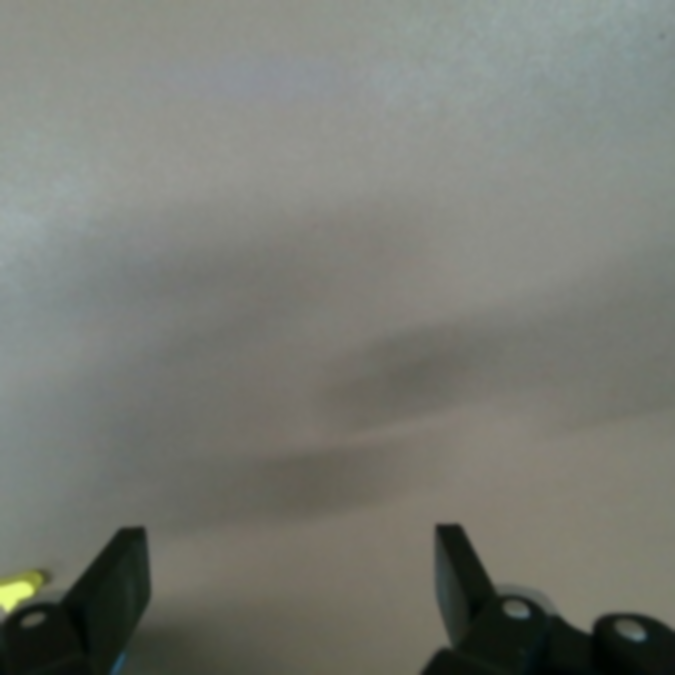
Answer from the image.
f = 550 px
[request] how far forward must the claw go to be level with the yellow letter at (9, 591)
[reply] Approximately 8.3cm.
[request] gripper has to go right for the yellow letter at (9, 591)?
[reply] no
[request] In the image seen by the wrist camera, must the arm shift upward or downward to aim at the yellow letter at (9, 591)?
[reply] Move the hand down.
